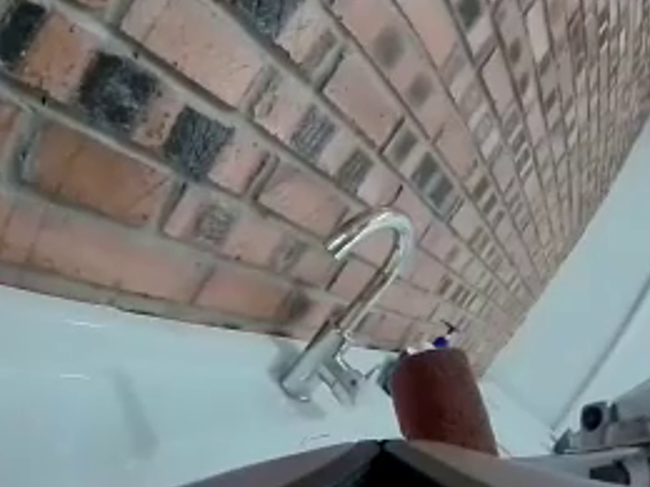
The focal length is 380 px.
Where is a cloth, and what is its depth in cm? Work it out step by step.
Location: (441, 398)
Edge pixels: (399, 420), (481, 395)
Size in the image = √((481 - 399)² + (420 - 395)²) = 86 px
Real size ≈ 4.7 cm
Distance from the camera = focal length · real size / size in the image = 380 · 4.7 / 86 = 20.8 cm
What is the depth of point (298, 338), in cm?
52.8
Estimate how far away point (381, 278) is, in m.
0.446
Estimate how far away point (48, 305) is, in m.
0.250
